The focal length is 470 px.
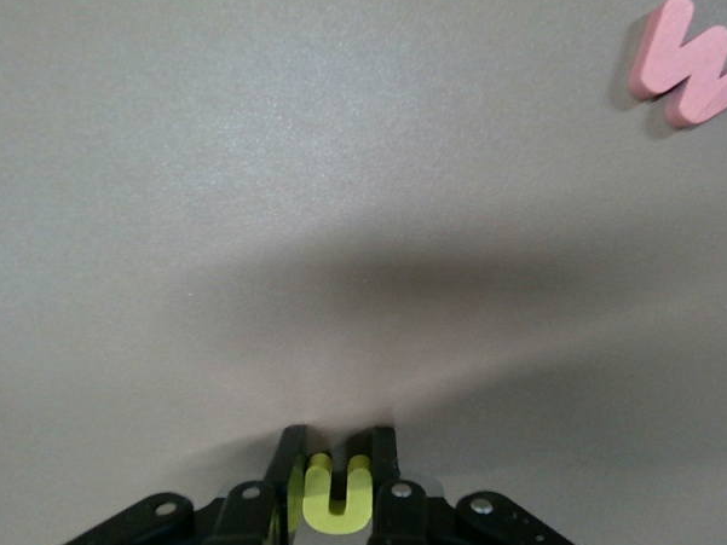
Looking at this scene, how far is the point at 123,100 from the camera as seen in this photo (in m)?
0.14

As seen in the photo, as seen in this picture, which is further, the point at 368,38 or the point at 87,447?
the point at 87,447

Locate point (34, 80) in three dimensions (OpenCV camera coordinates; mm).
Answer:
(-101, -59, 144)

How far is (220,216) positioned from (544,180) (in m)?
0.10

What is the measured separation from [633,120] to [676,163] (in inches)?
0.75

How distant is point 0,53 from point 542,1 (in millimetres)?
163

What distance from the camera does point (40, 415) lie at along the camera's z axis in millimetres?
160

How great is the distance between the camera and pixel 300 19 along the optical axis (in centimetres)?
13.9

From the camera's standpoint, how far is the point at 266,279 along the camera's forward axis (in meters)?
0.15

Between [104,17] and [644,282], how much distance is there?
18.5cm

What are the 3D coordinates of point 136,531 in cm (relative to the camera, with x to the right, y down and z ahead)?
(-4.9, 5.6, 10.0)

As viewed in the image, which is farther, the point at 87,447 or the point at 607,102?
the point at 87,447

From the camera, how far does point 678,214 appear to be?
14.3 cm

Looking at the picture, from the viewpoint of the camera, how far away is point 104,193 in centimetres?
14.8

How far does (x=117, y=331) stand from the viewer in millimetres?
155

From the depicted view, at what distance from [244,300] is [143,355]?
0.04 meters

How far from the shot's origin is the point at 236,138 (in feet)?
0.47

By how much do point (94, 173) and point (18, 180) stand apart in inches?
0.99

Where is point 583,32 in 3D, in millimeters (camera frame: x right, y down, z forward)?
(65, -71, 137)

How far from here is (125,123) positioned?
5.71 inches
